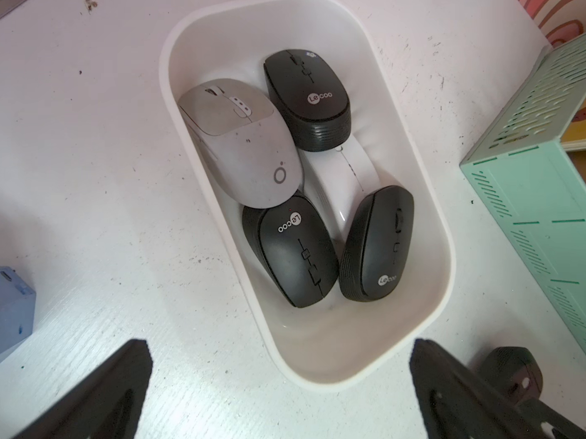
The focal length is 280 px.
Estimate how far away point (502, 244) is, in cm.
32.2
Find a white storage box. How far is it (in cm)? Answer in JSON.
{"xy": [328, 342], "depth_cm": 22.4}
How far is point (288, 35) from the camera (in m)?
0.24
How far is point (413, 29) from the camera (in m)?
0.33
